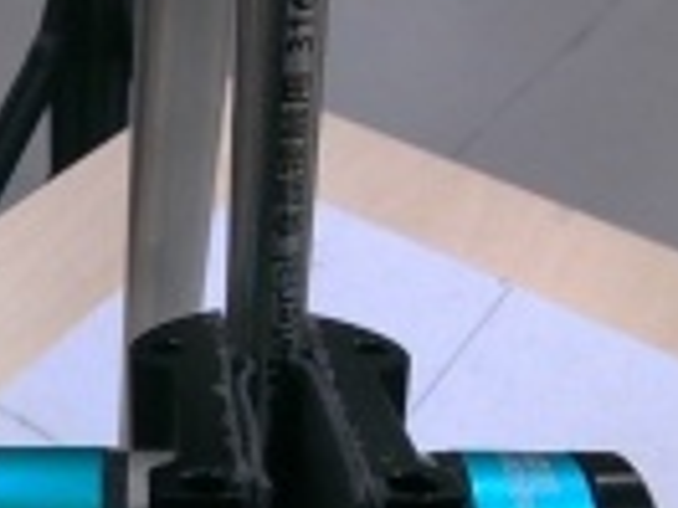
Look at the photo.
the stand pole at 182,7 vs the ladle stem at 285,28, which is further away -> the stand pole
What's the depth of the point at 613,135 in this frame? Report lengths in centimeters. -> about 198.3 centimeters
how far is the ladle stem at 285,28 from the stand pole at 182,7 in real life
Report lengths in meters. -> about 0.110 meters
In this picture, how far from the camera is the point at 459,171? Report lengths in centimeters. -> about 61.3 centimeters
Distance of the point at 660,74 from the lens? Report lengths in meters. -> about 2.191 meters
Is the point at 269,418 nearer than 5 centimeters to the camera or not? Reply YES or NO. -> NO
